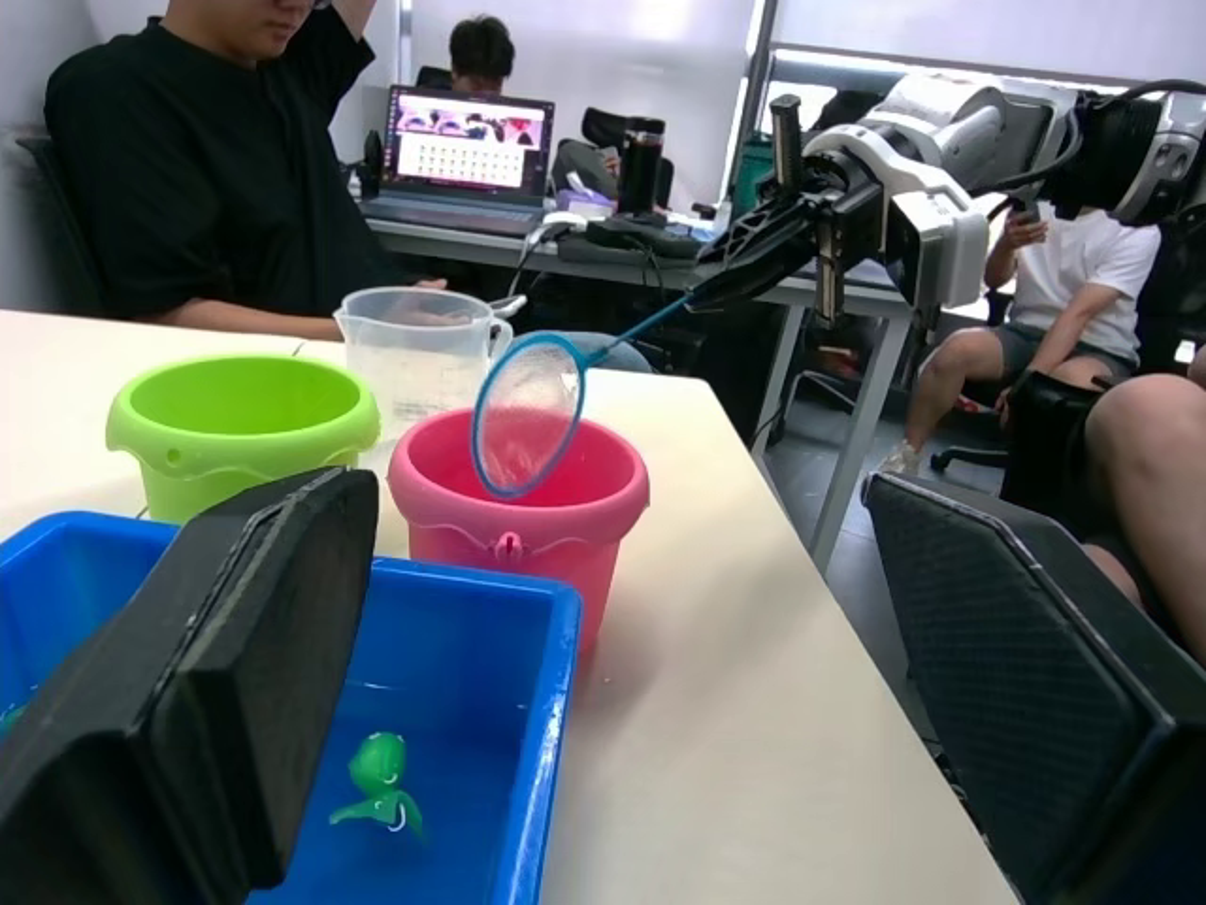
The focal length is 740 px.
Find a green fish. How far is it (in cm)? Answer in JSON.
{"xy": [379, 764], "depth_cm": 24.8}
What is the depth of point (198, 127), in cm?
88.5
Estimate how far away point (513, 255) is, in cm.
124.0
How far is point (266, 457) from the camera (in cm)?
31.8
